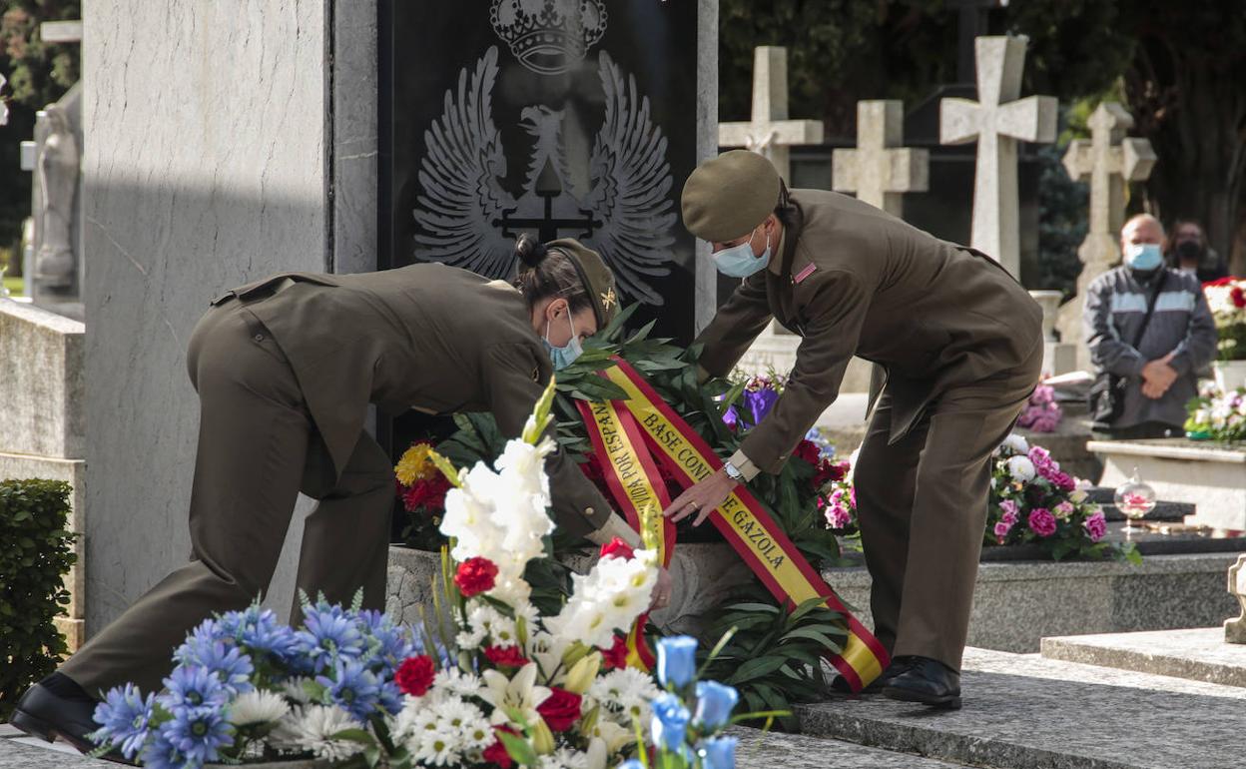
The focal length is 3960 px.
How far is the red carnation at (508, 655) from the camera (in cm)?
725.8
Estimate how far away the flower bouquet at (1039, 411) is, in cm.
2334.4
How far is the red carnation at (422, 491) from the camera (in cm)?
1054.7
